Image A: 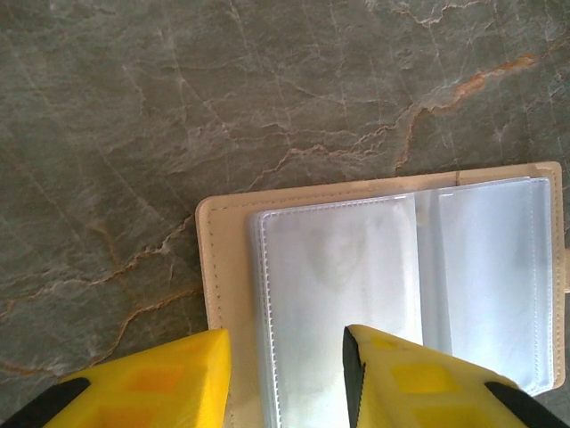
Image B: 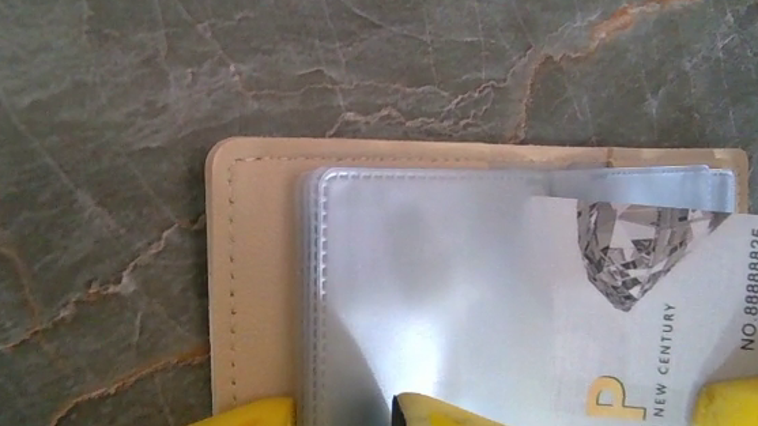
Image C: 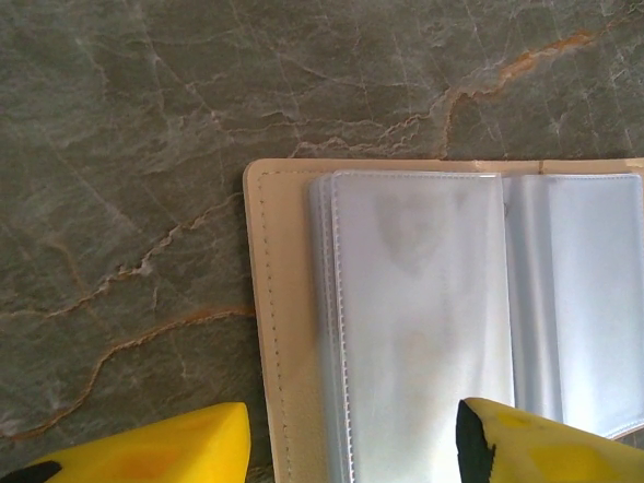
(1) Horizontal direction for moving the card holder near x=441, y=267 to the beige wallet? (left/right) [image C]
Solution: left
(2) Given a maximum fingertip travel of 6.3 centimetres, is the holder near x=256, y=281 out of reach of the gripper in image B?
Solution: no
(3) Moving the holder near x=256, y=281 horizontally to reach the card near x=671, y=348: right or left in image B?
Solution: right
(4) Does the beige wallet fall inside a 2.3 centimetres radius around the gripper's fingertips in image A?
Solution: no
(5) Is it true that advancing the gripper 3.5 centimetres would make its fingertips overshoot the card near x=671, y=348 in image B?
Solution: yes
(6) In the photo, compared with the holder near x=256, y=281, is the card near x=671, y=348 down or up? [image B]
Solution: down
